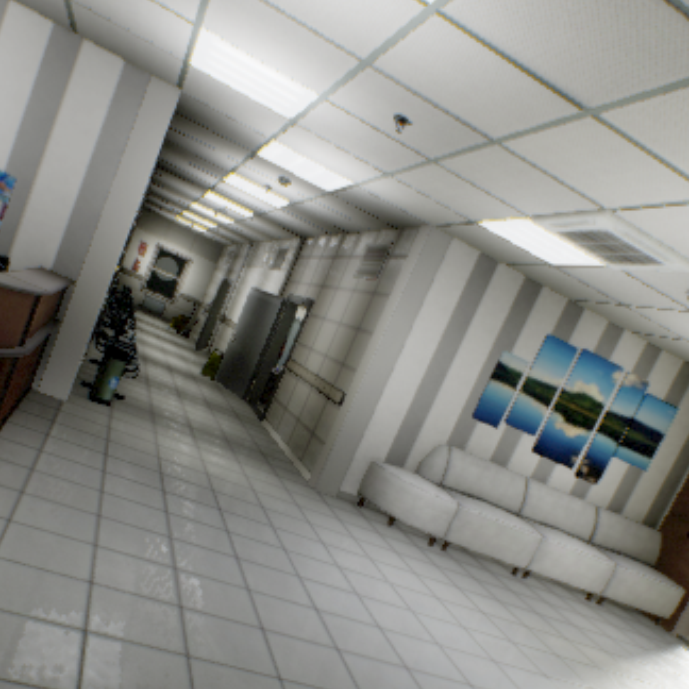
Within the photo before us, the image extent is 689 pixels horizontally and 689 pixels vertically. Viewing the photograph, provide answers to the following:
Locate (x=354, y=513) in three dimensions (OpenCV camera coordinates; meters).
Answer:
(0.11, 1.97, 7.60)

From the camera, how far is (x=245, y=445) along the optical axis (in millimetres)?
8793

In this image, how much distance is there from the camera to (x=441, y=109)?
15.6 feet

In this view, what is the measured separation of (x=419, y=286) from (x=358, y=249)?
239 cm

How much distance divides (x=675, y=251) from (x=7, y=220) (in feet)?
19.3

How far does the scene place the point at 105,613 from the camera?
3133 millimetres

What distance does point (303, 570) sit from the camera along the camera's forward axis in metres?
4.96

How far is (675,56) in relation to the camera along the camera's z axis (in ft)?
10.3

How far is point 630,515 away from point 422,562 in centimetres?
413

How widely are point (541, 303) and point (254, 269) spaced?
33.7ft

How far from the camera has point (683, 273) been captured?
578 cm

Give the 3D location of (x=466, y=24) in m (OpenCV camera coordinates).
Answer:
(0.57, -1.48, 3.60)

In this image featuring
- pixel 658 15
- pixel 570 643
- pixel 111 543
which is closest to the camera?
pixel 658 15

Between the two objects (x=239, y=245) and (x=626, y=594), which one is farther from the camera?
(x=239, y=245)

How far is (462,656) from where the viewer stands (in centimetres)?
463

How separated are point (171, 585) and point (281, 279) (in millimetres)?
10737

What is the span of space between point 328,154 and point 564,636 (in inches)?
204

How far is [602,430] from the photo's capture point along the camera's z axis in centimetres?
903

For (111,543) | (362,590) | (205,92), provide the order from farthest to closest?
(205,92)
(362,590)
(111,543)

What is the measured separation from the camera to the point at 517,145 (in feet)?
15.6

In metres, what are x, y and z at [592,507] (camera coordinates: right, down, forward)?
(3.30, 2.22, 9.02)

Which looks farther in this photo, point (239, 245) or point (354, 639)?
point (239, 245)
